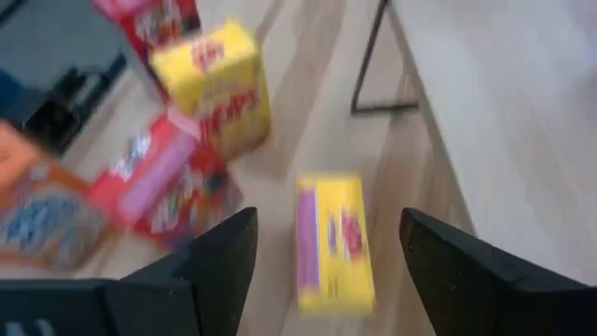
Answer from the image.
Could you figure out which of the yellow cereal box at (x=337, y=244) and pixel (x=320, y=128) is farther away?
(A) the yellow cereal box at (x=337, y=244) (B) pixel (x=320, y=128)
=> B
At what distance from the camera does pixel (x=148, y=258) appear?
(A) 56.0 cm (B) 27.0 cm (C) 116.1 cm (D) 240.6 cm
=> B
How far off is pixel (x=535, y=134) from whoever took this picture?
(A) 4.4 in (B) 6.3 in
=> B
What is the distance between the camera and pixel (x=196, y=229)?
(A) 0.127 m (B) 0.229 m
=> B
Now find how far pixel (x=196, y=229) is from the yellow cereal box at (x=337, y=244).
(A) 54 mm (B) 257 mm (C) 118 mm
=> C
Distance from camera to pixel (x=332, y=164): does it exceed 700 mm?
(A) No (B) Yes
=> A
